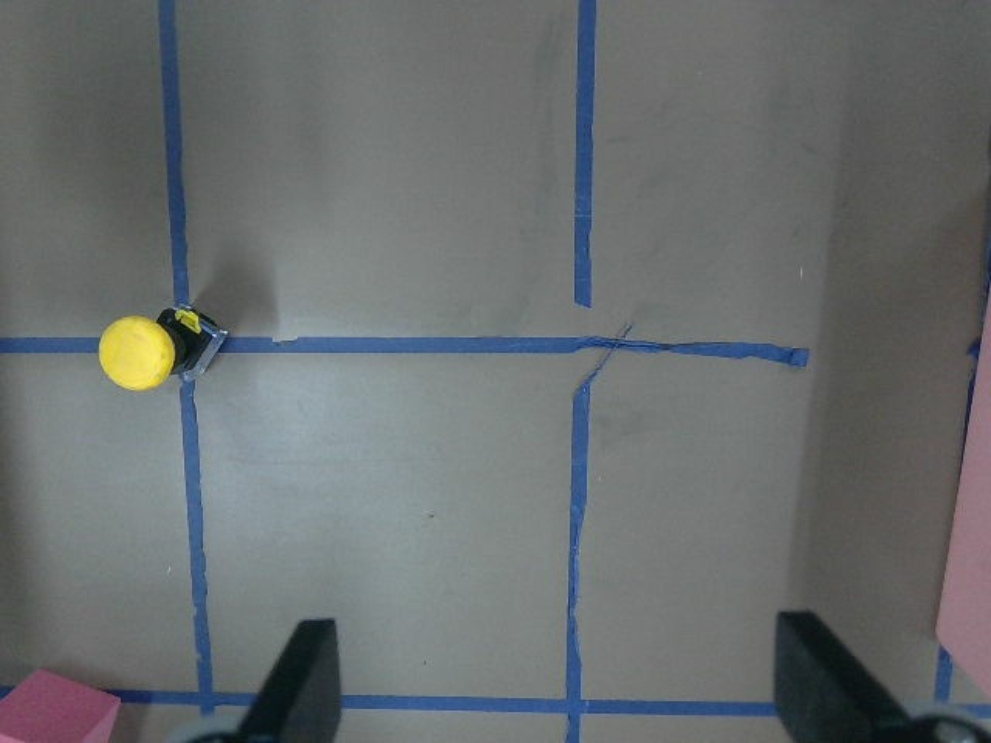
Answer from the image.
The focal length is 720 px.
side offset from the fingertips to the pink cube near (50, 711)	Left 29.2 cm.
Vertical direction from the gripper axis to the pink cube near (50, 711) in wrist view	Down.
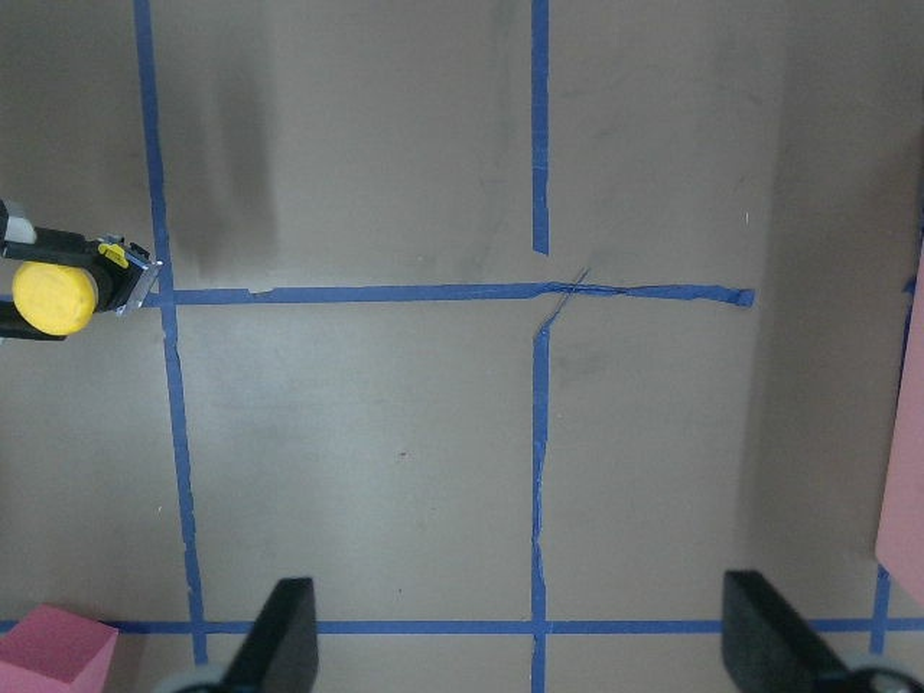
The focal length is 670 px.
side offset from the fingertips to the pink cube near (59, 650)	Left 28.1 cm.
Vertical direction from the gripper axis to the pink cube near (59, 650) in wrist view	Down.
